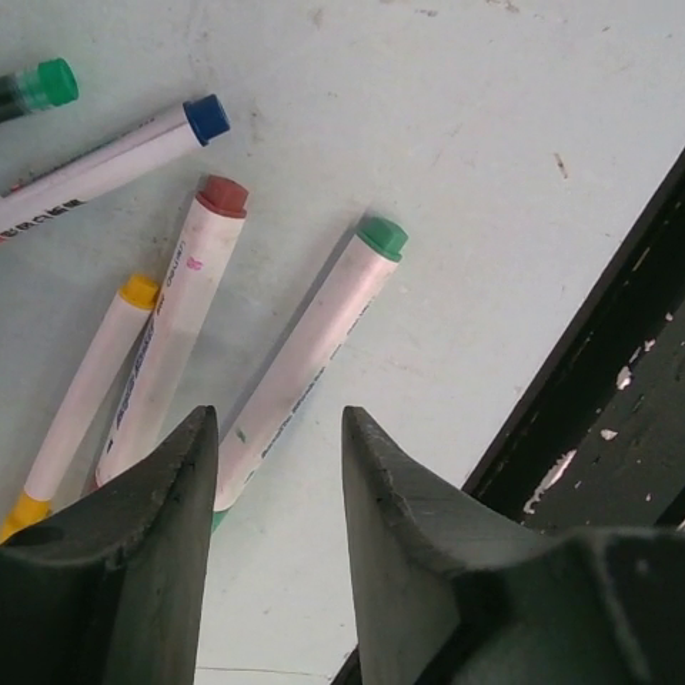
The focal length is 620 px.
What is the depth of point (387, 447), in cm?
11.2
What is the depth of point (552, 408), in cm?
17.8
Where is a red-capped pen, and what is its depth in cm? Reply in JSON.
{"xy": [181, 306], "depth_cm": 15.1}
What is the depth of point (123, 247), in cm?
15.7
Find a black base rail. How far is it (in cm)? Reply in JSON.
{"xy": [680, 358], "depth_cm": 16.7}
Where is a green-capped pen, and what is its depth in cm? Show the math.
Pixel: (323, 344)
Edges: (274, 354), (316, 383)
Apparent size = √((316 - 274)² + (383 - 354)²) = 51 px
Actual size ≈ 1.4 cm
Depth = focal length · actual size / apparent size = 620 · 1.4 / 51 = 17.0 cm
